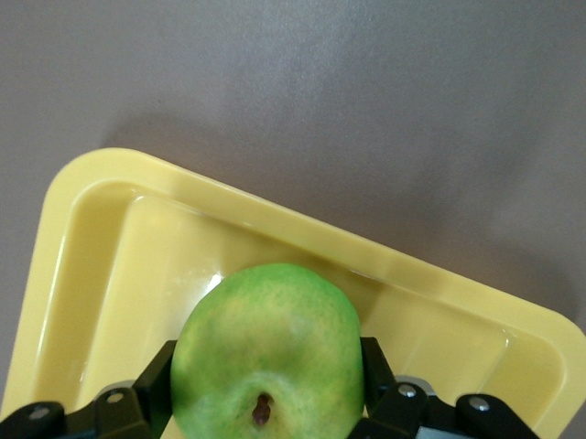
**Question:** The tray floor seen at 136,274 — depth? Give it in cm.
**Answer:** 18.6

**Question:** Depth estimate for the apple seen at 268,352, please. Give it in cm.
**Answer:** 12.0

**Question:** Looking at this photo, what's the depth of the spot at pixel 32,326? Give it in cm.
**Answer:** 16.7

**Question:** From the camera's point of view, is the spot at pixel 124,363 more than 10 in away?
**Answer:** No.

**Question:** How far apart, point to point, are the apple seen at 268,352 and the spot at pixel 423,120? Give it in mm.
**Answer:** 124

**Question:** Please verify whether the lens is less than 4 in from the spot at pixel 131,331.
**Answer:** No.

